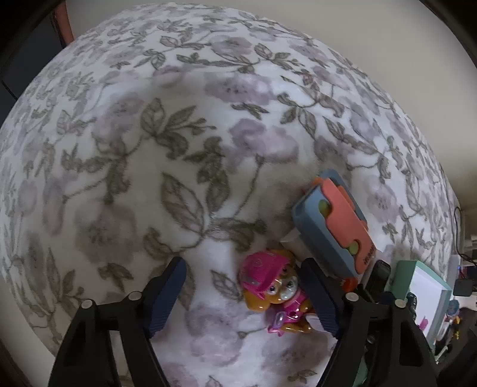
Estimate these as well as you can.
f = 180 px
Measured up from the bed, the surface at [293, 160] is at 0.0 inches.
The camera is 5.5 inches above the bed.
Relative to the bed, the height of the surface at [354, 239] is 1.8 inches.
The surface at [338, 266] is 1.6 inches above the bed.
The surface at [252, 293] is 1.0 inches above the bed.
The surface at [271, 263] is 1.3 inches above the bed.
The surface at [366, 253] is 1.8 inches above the bed.
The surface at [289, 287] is 1.3 inches above the bed.
